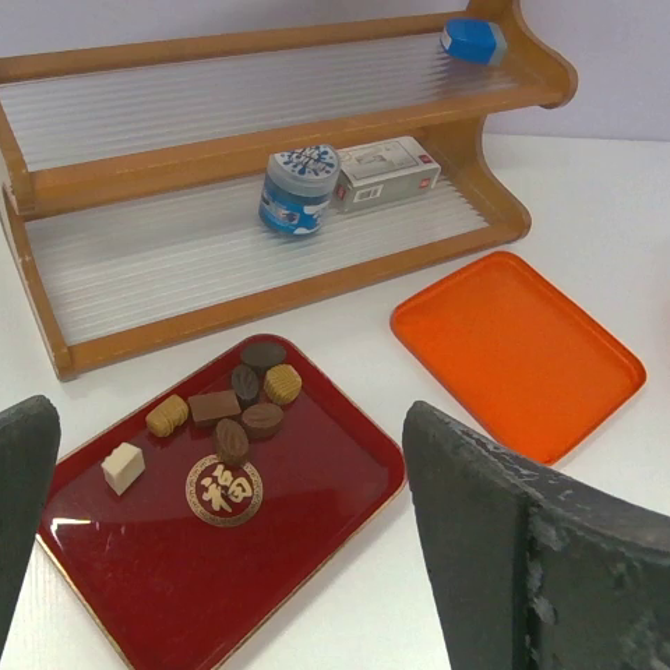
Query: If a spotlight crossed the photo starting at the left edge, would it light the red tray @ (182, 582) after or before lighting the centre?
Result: Before
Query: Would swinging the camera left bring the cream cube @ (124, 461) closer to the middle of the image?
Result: Yes
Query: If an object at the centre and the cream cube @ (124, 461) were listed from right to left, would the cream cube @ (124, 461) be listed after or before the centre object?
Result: After
